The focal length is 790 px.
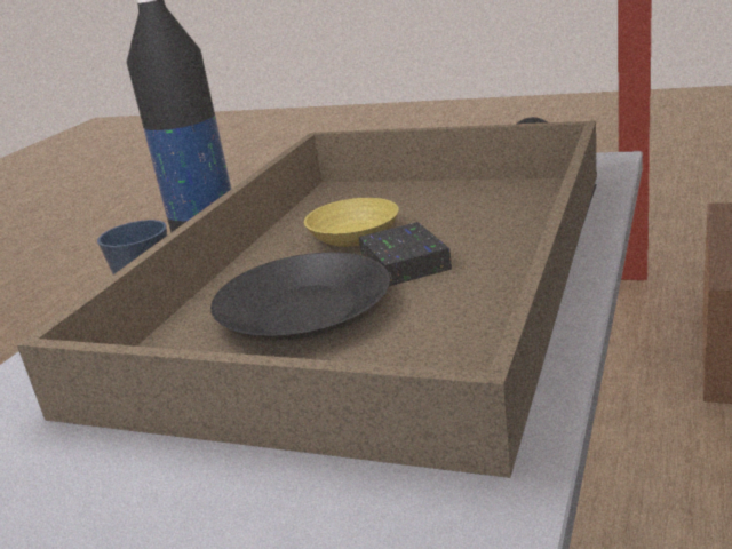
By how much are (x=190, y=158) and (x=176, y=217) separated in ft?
0.266

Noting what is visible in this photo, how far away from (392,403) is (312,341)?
0.207 metres

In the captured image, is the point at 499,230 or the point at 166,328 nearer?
the point at 166,328

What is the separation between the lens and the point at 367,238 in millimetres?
868

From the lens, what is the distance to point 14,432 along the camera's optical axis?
2.172 feet

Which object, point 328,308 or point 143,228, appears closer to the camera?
point 328,308

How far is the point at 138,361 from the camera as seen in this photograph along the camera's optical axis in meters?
0.601

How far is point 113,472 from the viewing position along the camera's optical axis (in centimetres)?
59.3

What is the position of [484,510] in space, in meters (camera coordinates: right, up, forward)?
(0.076, -0.151, 0.503)

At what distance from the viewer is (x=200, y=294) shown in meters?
0.856

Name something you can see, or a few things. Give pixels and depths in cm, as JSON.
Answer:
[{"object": "box", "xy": [407, 252], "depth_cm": 81.8}, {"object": "bowl", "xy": [350, 220], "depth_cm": 97.3}, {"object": "bottle", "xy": [176, 113], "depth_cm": 91.4}, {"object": "plate", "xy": [300, 295], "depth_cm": 81.0}]

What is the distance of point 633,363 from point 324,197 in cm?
151.8

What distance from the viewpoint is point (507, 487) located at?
51.9cm

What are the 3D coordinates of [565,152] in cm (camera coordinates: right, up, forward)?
(25.7, 15.7, 101.3)

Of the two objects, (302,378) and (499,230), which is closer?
(302,378)

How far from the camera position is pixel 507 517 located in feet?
1.622

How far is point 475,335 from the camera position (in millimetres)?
696

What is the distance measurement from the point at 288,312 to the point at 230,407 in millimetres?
201
